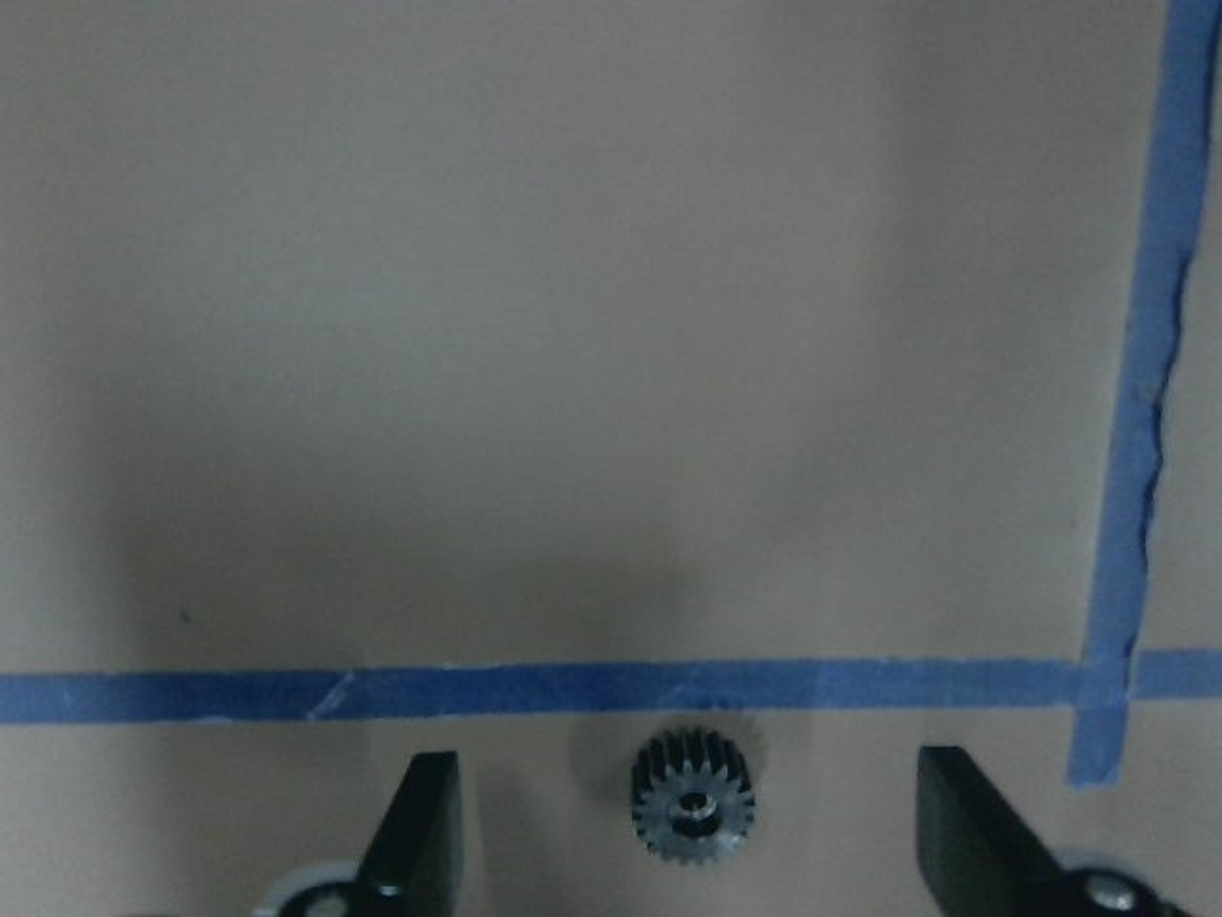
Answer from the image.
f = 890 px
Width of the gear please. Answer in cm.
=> That'd be about 2.1 cm.
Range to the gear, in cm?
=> Around 15.7 cm.
